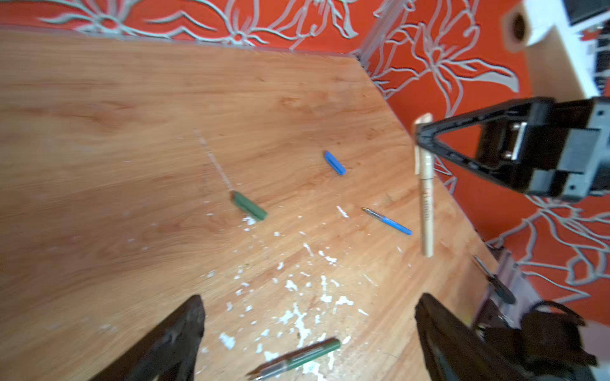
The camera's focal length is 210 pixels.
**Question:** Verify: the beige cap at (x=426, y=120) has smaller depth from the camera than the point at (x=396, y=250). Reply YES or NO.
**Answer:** YES.

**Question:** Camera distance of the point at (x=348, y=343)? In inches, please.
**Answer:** The depth is 12.2 in.

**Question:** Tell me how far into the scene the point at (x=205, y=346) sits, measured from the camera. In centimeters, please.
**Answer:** Looks like 24.1 cm.

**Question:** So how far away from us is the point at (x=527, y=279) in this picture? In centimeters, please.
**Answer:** That's 58.9 cm.

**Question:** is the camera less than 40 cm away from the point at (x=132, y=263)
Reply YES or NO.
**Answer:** YES.

